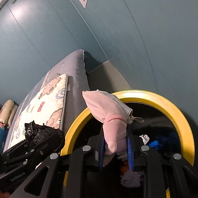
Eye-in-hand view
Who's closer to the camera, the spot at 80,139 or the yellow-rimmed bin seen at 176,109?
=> yellow-rimmed bin seen at 176,109
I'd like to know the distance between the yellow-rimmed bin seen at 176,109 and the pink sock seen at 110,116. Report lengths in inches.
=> 4.7
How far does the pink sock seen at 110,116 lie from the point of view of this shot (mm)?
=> 115
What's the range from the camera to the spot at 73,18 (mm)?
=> 1231
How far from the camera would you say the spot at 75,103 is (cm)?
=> 53.0
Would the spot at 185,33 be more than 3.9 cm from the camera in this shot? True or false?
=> true
